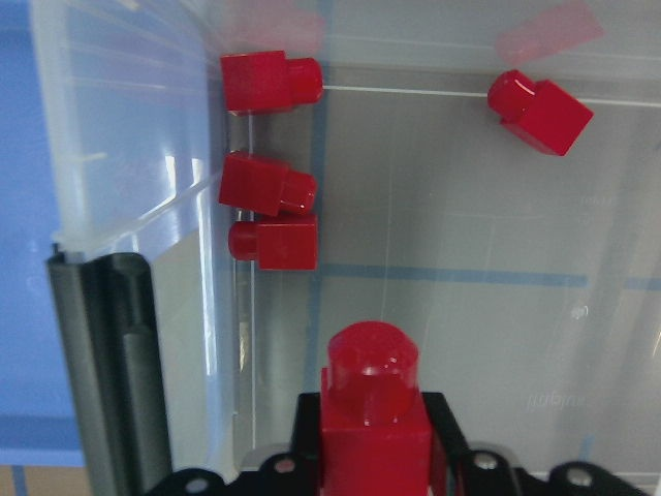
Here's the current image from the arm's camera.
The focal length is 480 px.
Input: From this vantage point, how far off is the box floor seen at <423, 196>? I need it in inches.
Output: Approximately 13.4 inches.
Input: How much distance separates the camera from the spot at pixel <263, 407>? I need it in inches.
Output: Approximately 15.2 inches.
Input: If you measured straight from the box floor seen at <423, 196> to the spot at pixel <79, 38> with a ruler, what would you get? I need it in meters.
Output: Approximately 0.238 meters.
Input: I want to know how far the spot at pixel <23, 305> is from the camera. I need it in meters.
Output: Approximately 0.355 meters.
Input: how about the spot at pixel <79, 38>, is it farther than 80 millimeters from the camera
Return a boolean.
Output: True
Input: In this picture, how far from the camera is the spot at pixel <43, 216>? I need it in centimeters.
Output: Approximately 33.6 centimeters.
